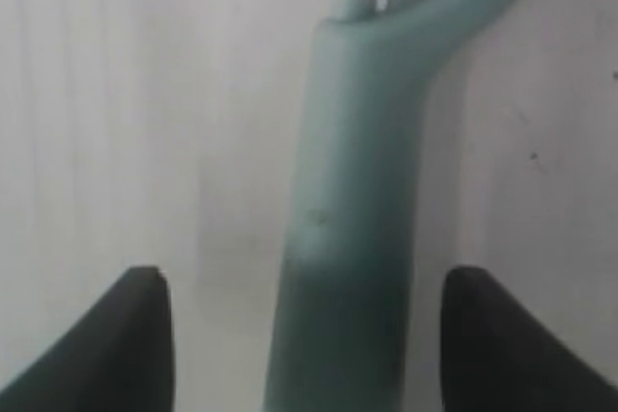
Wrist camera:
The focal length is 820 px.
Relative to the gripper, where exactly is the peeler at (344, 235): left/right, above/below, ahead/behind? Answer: 0.5 cm right, 1.6 cm up, 0.3 cm forward.
